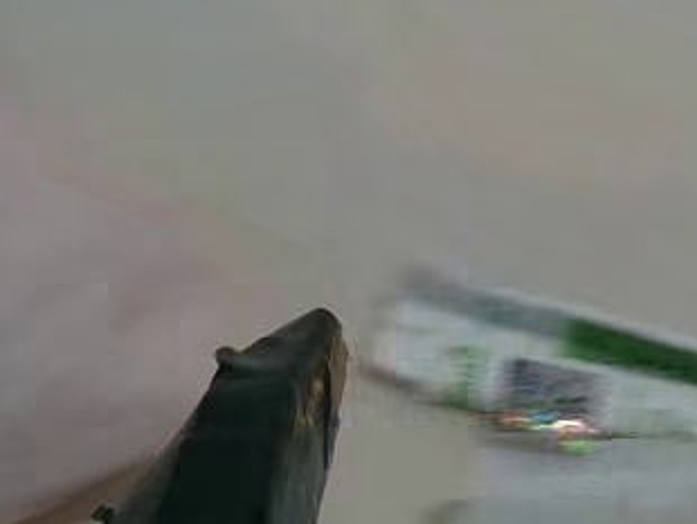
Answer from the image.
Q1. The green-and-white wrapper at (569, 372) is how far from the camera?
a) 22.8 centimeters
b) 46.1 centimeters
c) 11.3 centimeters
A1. a) 22.8 centimeters

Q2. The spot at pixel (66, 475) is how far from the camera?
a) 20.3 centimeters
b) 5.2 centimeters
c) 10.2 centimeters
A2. a) 20.3 centimeters

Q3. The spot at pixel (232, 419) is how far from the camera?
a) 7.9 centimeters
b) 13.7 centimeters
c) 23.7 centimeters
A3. a) 7.9 centimeters

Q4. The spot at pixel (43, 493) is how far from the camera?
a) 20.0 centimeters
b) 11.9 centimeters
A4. a) 20.0 centimeters

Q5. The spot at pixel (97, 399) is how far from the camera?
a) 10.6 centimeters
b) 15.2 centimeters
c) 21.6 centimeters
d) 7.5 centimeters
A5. c) 21.6 centimeters

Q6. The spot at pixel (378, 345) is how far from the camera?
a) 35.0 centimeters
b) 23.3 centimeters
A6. b) 23.3 centimeters

